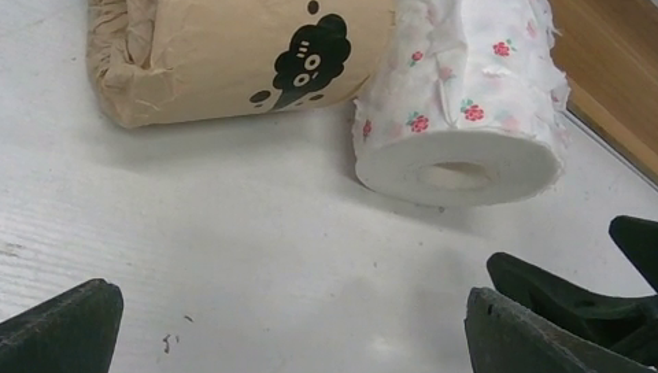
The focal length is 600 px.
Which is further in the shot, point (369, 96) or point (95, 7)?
point (369, 96)

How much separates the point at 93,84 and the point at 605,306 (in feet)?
0.822

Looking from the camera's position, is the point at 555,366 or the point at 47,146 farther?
the point at 47,146

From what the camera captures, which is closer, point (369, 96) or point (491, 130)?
point (491, 130)

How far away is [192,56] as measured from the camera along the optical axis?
0.235 m

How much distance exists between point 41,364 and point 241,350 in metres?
0.202

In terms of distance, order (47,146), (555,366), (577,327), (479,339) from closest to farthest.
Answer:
(555,366) < (479,339) < (577,327) < (47,146)

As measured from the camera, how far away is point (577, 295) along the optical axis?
0.851 feet

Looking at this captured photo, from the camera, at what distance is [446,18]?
0.310m

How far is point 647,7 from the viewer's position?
59.4cm

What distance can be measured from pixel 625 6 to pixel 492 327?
54.5 centimetres

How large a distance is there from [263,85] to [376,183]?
0.111 metres

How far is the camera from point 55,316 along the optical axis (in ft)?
0.364

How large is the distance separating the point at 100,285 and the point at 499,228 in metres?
0.332

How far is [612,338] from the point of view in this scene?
233mm

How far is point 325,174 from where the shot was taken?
35.7cm

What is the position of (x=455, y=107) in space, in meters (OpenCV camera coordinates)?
(0.061, -0.038, 0.292)

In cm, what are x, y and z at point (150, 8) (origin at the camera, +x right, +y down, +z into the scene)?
(-6.9, -6.8, 23.0)

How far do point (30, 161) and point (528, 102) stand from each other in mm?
243

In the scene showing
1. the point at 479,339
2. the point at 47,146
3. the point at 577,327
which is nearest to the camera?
the point at 479,339

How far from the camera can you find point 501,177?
1.101 feet

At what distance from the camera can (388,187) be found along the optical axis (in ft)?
1.173

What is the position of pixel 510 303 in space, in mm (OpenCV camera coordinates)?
(37, 24, 122)
